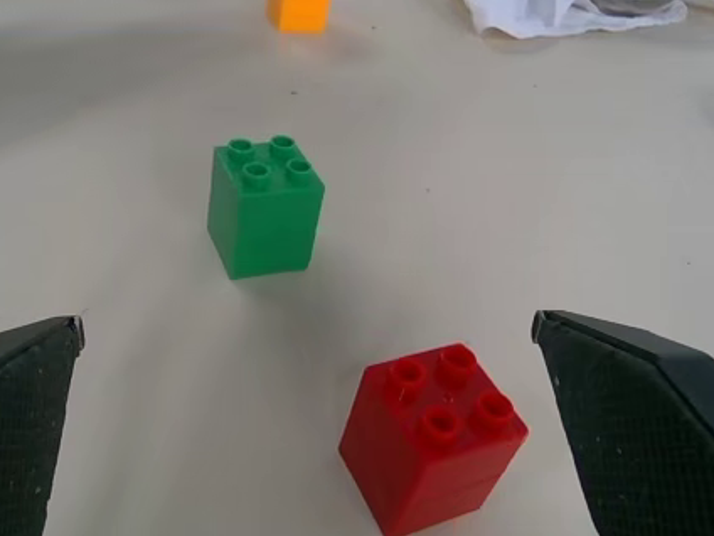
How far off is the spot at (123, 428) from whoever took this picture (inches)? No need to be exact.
Its depth is about 7 inches.
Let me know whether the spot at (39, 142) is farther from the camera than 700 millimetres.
No.
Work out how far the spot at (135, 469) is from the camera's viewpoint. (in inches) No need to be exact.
7 inches, roughly.
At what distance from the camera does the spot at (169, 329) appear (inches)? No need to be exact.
Looks like 8 inches.
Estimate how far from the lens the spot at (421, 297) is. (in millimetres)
Close to 247 millimetres.
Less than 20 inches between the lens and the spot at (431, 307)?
Yes.
